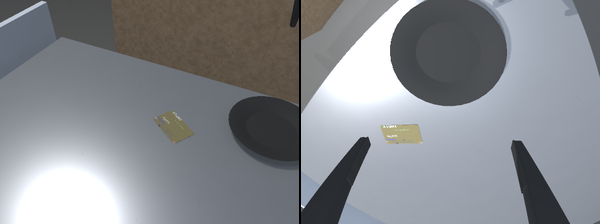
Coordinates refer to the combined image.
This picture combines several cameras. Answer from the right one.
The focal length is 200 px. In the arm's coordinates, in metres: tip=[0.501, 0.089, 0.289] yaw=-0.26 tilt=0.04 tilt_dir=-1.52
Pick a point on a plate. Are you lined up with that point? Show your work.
Plate: at (448, 51)
Where the gripper would land: (450, 46)
Offset right in the image ≈ -0.004 m
Offset up in the image ≈ -0.008 m
Image right, in the arm's axes = (cos(yaw), sin(yaw)) = (cos(-0.26), sin(-0.26)) = (0.966, -0.257)
Image up, in the arm's axes = (-sin(yaw), cos(yaw)) = (0.257, 0.966)
Move = offset right × image right + offset up × image up = -0.004 × (0.966, -0.257) + (-0.008) × (0.257, 0.966) = (-0.006, -0.007) m
Goal = tip + move = (0.501, 0.089) + (-0.006, -0.007) = (0.495, 0.082) m
Distance to move = √((-0.006)² + (-0.007)²) = 0.009 m
Lined up (within 0.02 m)? 0.009 < 0.02, so yes
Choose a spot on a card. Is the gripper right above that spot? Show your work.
Card: at (402, 134)
Where the gripper would land: (450, 46)
Offset right in the image ≈ -0.109 m
Offset up in the image ≈ -0.190 m
Image right, in the arm's axes = (cos(yaw), sin(yaw)) = (cos(-0.26), sin(-0.26)) = (0.966, -0.257)
Image up, in the arm's axes = (-sin(yaw), cos(yaw)) = (0.257, 0.966)
Move = offset right × image right + offset up × image up = -0.109 × (0.966, -0.257) + (-0.190) × (0.257, 0.966) = (-0.154, -0.156) m
Goal = tip + move = (0.501, 0.089) + (-0.154, -0.156) = (0.347, -0.067) m
Distance to move = √((-0.154)² + (-0.156)²) = 0.219 m
Lined up (within 0.02 m)? 0.219 ≥ 0.02, so no
